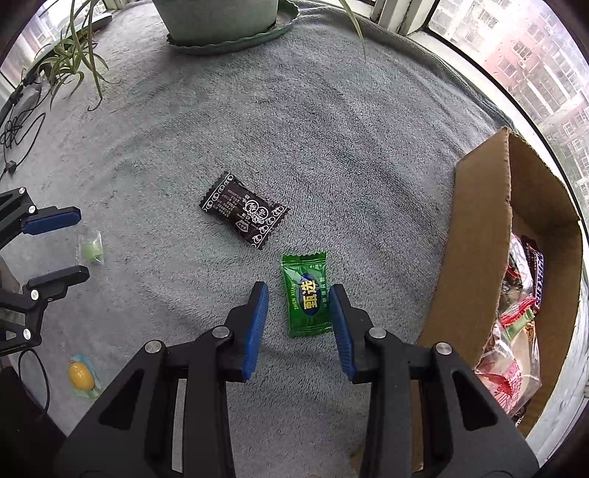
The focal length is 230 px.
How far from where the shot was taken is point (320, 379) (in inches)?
4.52

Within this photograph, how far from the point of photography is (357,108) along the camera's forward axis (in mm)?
151

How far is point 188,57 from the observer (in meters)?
0.161

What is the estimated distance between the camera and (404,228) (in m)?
0.134

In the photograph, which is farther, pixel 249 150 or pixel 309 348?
pixel 249 150

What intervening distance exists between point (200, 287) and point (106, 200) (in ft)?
0.354

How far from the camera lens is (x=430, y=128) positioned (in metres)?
0.151

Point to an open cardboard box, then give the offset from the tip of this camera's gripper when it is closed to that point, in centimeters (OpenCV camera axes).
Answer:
(478, 235), offset (9.9, -3.5, -3.5)

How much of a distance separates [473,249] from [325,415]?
13.4 centimetres

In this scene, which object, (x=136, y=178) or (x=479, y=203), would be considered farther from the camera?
(x=136, y=178)

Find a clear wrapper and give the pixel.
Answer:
(82, 374)

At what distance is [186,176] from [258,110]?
0.230ft

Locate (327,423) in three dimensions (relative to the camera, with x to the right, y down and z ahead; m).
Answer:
(0.021, 0.125, 0.108)

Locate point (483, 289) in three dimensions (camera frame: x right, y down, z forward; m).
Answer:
(0.088, 0.027, 0.077)

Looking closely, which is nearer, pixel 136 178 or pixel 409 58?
pixel 136 178

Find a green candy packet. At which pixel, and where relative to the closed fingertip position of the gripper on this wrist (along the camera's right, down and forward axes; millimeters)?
(307,294), offset (5, -3, -9)

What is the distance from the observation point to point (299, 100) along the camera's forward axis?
15.0 cm

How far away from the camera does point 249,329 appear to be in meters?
0.080

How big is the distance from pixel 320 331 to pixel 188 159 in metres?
0.139

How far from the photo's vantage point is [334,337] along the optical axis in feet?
0.393
